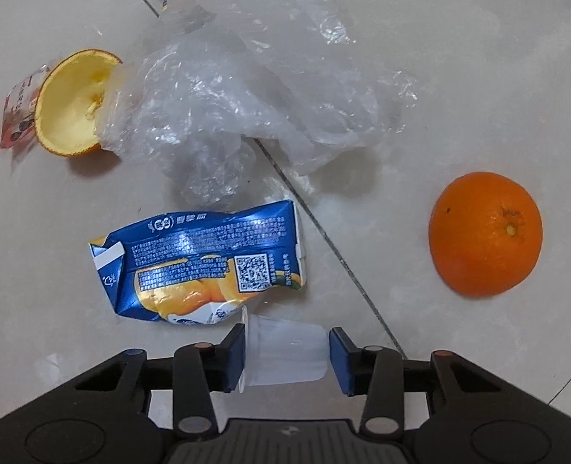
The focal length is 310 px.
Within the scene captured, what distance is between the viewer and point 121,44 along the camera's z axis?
0.722ft

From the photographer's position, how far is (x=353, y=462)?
0.141 feet

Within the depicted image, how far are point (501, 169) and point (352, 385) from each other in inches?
7.71

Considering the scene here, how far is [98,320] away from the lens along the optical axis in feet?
0.616

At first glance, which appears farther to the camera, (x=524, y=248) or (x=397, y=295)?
(x=397, y=295)

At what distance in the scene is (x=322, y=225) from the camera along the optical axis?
189mm

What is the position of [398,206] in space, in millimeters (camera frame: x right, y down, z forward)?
(71, -17, 190)

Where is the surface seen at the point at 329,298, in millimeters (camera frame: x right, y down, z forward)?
(26, 39, 184)

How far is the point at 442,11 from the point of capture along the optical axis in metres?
0.209

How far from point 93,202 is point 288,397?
0.191 metres

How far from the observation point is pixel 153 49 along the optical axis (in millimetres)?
215

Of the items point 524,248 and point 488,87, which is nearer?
point 524,248

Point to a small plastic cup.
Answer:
[285,351]

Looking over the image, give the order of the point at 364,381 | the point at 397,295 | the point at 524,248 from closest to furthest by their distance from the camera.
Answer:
the point at 364,381
the point at 524,248
the point at 397,295

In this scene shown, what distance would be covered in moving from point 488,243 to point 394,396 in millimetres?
127

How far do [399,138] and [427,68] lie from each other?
0.072 meters

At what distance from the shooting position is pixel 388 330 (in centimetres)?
18.3

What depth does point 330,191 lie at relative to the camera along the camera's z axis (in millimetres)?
192
